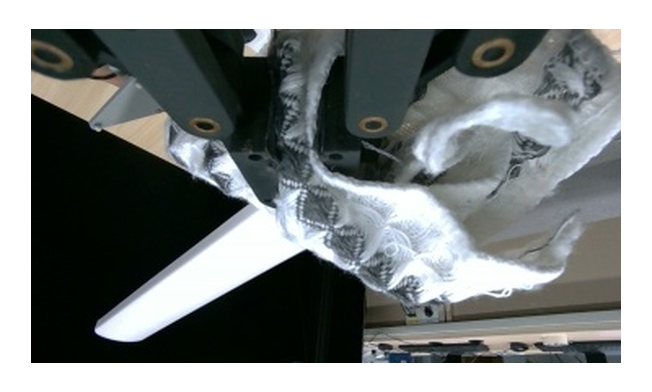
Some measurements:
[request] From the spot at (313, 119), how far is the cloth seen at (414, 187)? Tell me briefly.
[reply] approx 29 millimetres
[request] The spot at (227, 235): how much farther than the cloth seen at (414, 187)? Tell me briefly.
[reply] The spot at (227, 235) sits 88 millimetres further back.
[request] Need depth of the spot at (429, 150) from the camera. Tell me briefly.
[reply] It's 88 millimetres away.
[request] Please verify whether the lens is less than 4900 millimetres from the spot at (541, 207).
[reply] yes
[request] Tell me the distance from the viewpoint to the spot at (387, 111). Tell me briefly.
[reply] Maybe 68 millimetres.
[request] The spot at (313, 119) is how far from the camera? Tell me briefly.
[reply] Around 83 millimetres.
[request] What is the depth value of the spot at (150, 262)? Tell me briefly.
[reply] Depth: 1206 millimetres.
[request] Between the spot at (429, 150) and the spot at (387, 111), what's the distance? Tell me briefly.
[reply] Around 26 millimetres, point to point.
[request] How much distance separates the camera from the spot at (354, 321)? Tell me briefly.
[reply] Looks like 1575 millimetres.
